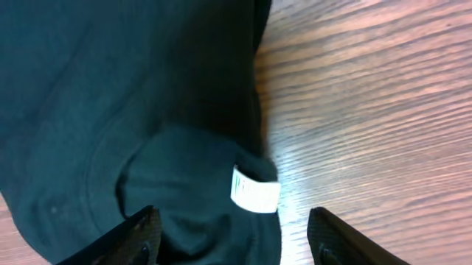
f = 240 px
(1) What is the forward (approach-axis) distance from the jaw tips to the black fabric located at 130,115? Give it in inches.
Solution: It's 3.5 inches.
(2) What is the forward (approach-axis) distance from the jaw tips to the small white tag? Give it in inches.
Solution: It's 1.8 inches.
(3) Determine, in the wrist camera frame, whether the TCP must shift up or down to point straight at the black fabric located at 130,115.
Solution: Up, as the camera sees it.
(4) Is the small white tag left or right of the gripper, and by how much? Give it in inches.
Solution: It's 0.5 inches right.
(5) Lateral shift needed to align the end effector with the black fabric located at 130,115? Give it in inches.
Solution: For the black fabric located at 130,115: 3.0 inches left.
